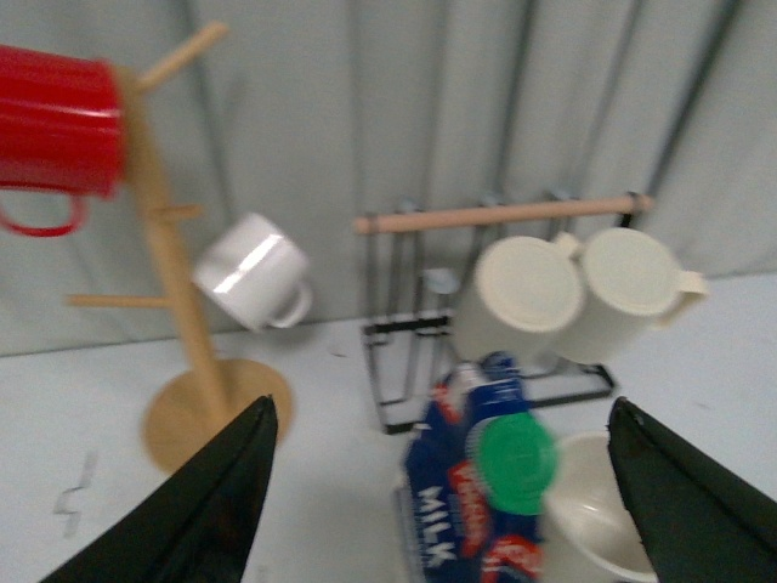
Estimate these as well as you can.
Seen from the wrist camera, the small white mug at x=251, y=275 is offset from the fingertips by 10.4 cm left.
Seen from the wrist camera, the red mug at x=55, y=120 is offset from the fingertips by 15.6 cm left.
The up/down move of the end effector in its own frame that lines it up with the red mug at x=55, y=120 is 3.1 cm up.
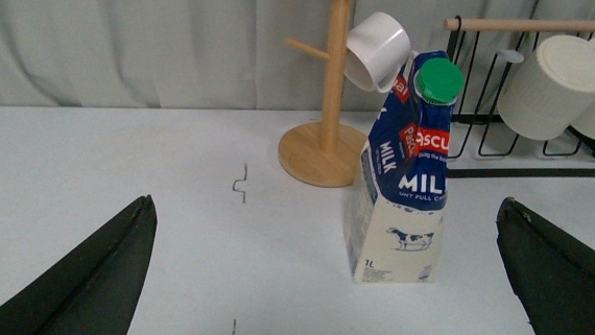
Seen from the wrist camera, the milk is offset from the fingertips by 8.0 cm right.
